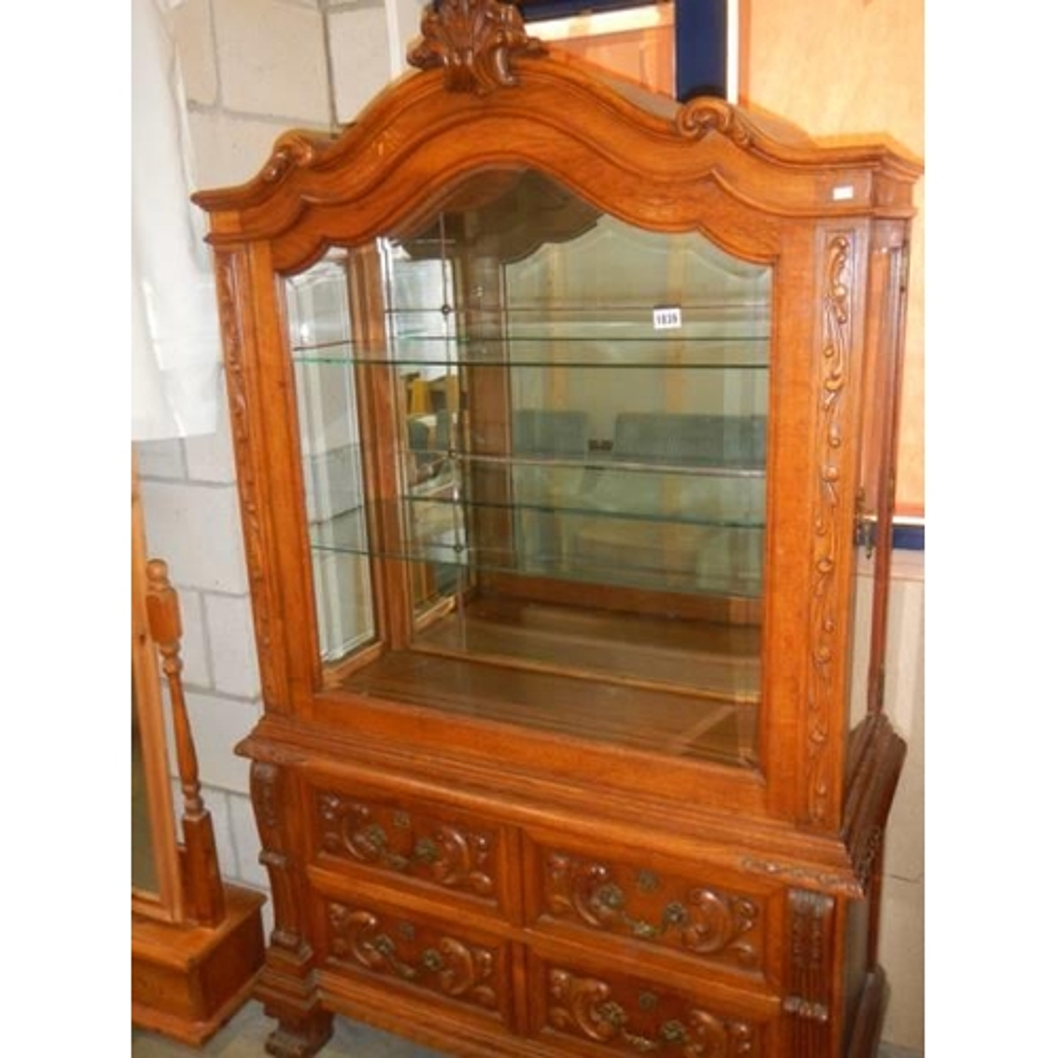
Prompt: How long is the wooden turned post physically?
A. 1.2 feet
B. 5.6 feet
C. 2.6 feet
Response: C

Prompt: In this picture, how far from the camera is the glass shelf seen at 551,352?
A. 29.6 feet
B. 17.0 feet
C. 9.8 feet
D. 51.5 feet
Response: C

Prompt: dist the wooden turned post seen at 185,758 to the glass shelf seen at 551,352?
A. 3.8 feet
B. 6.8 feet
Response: A

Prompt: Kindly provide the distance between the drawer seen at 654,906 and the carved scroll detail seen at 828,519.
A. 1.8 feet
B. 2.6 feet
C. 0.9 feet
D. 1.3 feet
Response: B

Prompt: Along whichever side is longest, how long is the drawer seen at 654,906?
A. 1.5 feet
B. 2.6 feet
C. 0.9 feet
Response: A

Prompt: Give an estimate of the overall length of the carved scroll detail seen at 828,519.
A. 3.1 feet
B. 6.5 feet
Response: A

